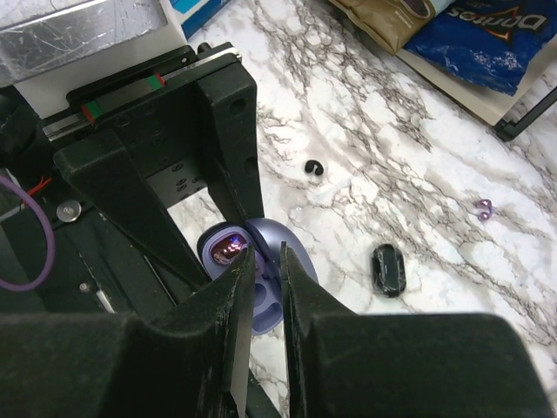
If you had to move the tiny glossy black earbud at (312, 165) by hand to line it up with the gripper, which sideways direction in the image would you move it? left
hey, quick one: if someone slid the tiny glossy black earbud at (312, 165) over to the lilac charging case at (265, 234), would it be getting closer to the camera or farther from it? closer
In this photo, would you say the lilac charging case at (265, 234) is down or up from the tiny glossy black earbud at (312, 165)? down
